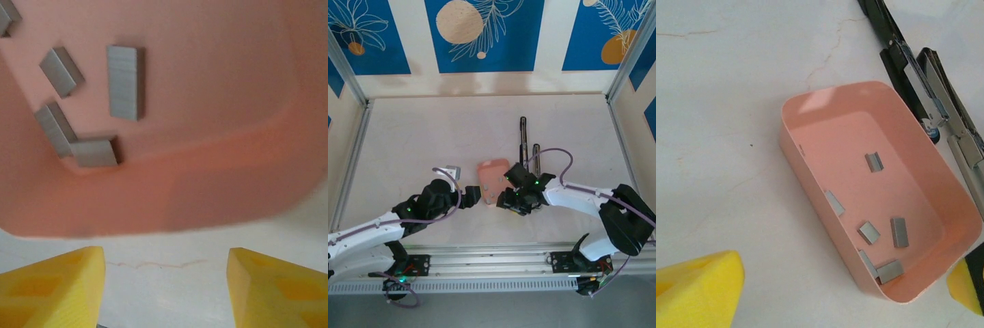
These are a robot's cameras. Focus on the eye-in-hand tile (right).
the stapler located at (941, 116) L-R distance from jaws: right: 9.1 cm
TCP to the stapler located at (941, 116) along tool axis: 23.2 cm
